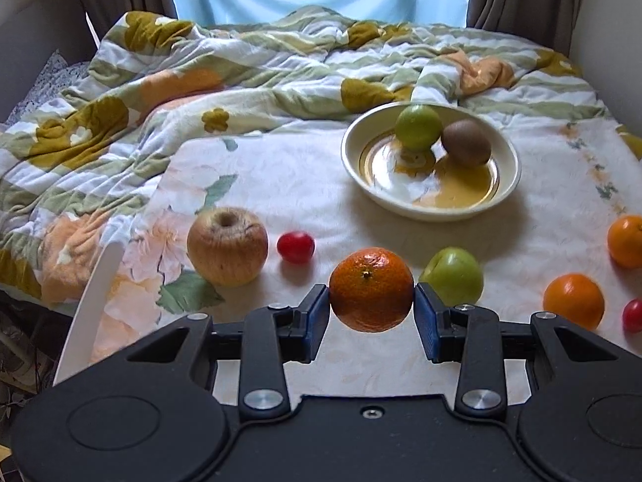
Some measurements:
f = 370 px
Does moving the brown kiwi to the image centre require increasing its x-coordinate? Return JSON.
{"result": "no"}
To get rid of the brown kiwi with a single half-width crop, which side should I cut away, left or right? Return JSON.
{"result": "right"}
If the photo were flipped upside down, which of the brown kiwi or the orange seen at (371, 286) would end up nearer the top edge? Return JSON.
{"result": "the orange"}
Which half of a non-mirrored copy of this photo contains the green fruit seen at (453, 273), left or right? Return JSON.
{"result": "right"}
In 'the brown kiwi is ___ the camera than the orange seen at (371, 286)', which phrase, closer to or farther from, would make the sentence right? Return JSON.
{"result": "farther from"}
